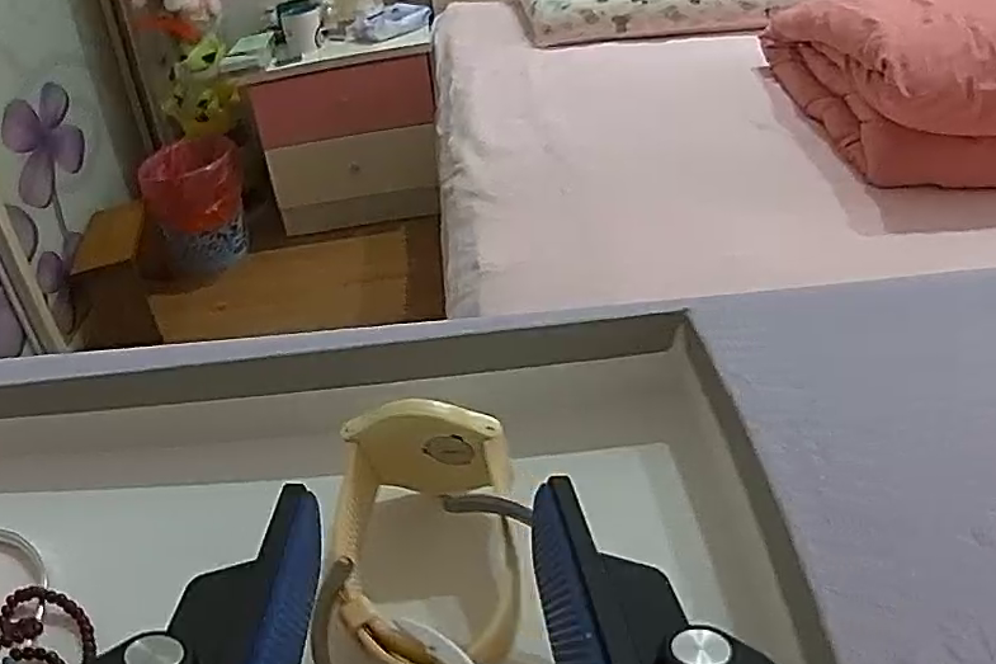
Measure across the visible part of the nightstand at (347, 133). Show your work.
Physical size ≈ 46.3 cm
Endpoints: (332, 41), (363, 224)
Size in pixels = √((363 - 332)² + (224 - 41)²) = 186 px
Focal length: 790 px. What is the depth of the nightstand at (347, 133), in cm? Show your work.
Distance from the camera = focal length × physical size / size in pixels = 790 × 46.3 / 186 = 196.7 cm
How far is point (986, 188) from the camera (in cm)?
90.2
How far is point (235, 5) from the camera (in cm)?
200.3
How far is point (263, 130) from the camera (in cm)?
184.7
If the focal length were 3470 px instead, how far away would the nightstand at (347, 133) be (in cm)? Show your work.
Distance from the camera = focal length × physical size / size in pixels = 3470 × 46.3 / 186 = 863.8 cm
